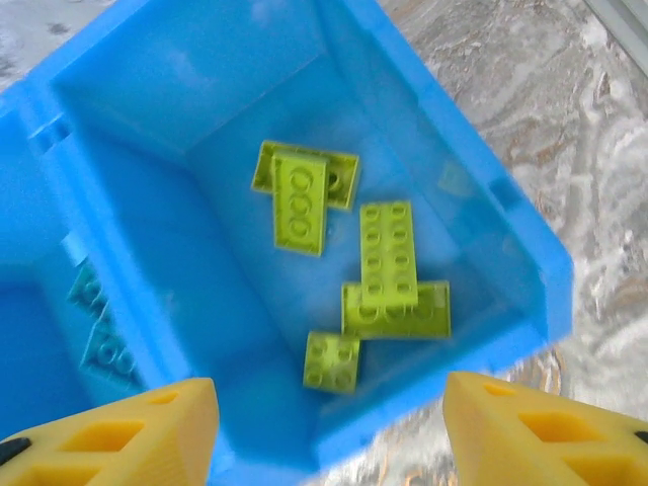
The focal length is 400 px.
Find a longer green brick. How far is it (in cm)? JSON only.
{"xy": [423, 321], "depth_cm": 23.1}
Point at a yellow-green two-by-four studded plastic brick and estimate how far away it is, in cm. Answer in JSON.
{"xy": [388, 265], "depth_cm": 23.3}
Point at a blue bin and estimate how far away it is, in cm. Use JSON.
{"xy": [140, 124], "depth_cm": 23.7}
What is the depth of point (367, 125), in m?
0.261
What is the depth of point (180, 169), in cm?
27.2
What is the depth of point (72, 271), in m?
0.299
